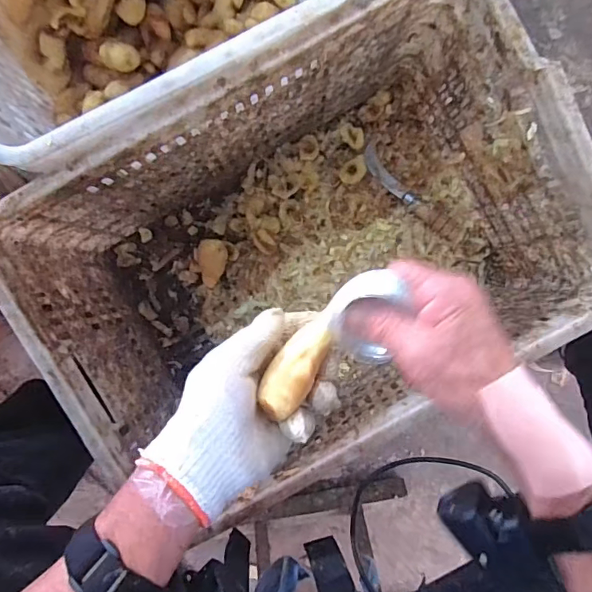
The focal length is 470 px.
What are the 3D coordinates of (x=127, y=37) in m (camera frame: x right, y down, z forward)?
(-0.203, -0.312, 0.590)

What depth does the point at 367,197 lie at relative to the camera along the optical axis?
66.0 centimetres

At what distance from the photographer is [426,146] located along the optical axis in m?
0.659

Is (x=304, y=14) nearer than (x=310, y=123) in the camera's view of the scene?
Yes

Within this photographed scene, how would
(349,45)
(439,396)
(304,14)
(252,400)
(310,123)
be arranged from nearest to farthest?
(439,396) < (252,400) < (304,14) < (349,45) < (310,123)

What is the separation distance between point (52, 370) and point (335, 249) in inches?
14.47

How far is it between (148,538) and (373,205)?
505 mm

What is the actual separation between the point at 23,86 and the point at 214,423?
1.612 ft

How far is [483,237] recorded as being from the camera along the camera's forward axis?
66.7cm

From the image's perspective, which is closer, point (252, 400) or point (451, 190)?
point (252, 400)

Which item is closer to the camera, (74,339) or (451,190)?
(74,339)

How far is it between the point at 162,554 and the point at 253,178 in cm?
50.6

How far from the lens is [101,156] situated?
41.9 centimetres

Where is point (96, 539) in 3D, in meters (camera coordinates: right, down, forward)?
(-0.115, 0.141, 0.273)

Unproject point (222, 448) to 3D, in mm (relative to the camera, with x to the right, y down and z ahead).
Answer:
(-46, 95, 294)

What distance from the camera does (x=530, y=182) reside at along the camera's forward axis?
0.501 m

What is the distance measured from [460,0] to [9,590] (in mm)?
580

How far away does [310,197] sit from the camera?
66.3 cm

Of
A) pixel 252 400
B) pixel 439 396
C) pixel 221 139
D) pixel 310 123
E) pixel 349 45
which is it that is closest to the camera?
pixel 439 396

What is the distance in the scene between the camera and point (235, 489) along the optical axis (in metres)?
0.301

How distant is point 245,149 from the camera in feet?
1.890

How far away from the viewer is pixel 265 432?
32.2 cm

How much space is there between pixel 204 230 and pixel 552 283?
453 millimetres
